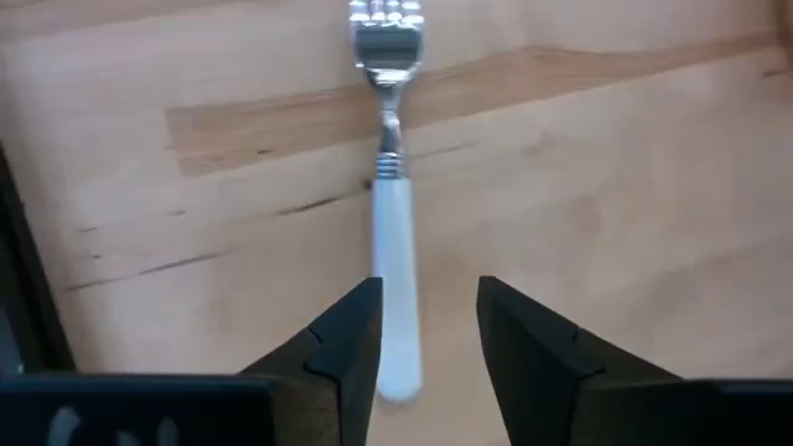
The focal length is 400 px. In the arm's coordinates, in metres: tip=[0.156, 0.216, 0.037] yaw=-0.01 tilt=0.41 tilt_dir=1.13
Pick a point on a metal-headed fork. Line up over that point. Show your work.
Metal-headed fork: pixel (387, 20)
Spot straight below the gripper: (409, 281)
Offset right in the picture ≈ -0.010 m
Offset up in the picture ≈ 0.089 m
Picture right, in the arm's axes = (cos(yaw), sin(yaw)) = (cos(-0.01), sin(-0.01)) = (1.000, -0.010)
Picture up, in the arm's axes = (-sin(yaw), cos(yaw)) = (0.010, 1.000)
Move = offset right × picture right + offset up × picture up = -0.010 × (1.000, -0.010) + 0.089 × (0.010, 1.000) = (-0.009, 0.089) m
Goal = tip + move = (0.156, 0.216) + (-0.009, 0.089) = (0.147, 0.305) m
Distance to move = √((-0.009)² + 0.089²) = 0.089 m
Lined up already (within 0.02 m)? 0.089 ≥ 0.02, so no
